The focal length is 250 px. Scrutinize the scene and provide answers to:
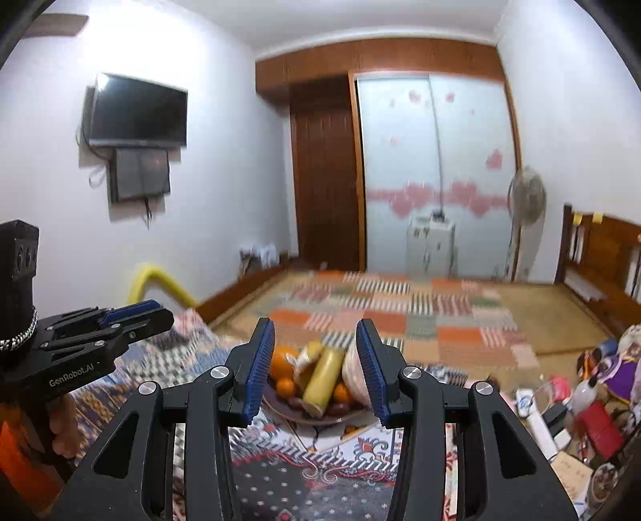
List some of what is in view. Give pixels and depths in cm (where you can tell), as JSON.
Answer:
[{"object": "crinkled clear wrapper", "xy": [307, 357]}, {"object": "smaller dark screen", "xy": [140, 172], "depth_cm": 106.6}, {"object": "two-panel frosted sliding wardrobe door", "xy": [437, 160], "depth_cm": 181.4}, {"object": "shallow brownish round plate", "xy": [305, 419], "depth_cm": 29.6}, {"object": "patchwork-patterned quilted cloth", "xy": [321, 473], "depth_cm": 22.0}]

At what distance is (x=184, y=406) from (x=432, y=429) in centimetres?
7.6

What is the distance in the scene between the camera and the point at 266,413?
0.326m

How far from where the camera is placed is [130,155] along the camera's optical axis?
0.972 m

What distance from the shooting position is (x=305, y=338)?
0.868m

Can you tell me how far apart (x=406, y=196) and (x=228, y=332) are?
181.8cm

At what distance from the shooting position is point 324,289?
1.314m

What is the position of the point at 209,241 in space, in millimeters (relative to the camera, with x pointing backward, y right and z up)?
(-1792, -798, 191)

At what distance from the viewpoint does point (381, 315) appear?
98.7cm

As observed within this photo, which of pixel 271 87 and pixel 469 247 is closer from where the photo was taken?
pixel 469 247

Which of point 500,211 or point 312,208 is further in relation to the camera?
point 312,208

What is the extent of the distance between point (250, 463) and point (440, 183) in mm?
2230

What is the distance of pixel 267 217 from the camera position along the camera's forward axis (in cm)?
261.0

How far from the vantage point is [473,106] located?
1.505 meters

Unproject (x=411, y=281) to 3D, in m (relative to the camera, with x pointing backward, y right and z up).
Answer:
(-1.333, 0.556, -0.085)

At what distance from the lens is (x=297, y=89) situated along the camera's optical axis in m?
2.180

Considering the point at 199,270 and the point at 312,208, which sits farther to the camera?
the point at 312,208

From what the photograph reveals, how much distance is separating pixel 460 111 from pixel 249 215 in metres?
2.213
